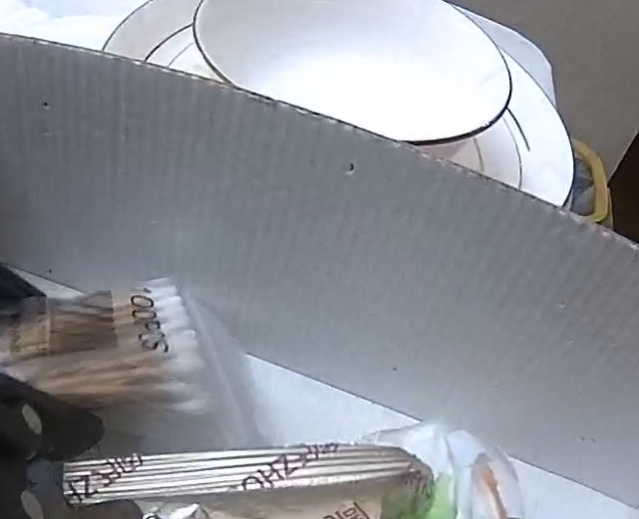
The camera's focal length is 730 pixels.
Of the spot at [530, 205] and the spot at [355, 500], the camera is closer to the spot at [355, 500].
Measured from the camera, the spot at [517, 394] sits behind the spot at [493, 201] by 1.7 in.
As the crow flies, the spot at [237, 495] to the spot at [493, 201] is 3.9 in.
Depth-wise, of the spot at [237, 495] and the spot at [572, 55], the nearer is the spot at [237, 495].
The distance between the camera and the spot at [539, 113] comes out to 13.0 in.
